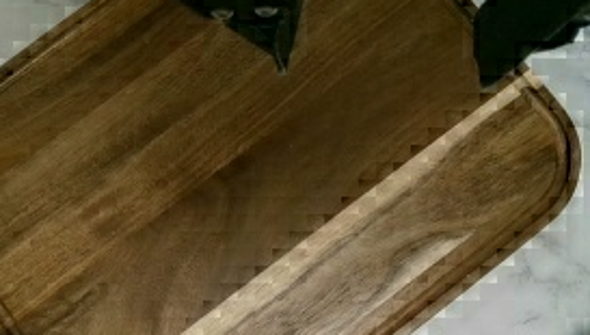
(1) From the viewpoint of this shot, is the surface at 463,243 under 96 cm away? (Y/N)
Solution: Y
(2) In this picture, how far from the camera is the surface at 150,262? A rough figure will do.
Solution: 44 cm
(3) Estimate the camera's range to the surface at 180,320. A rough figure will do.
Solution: 43 cm
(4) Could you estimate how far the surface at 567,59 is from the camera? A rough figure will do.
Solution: 49 cm
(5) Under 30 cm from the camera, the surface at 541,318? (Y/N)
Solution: N
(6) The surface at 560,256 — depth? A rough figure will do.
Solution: 46 cm
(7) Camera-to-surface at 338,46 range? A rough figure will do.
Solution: 47 cm
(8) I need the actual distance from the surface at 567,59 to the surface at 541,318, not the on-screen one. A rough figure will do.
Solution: 18 cm
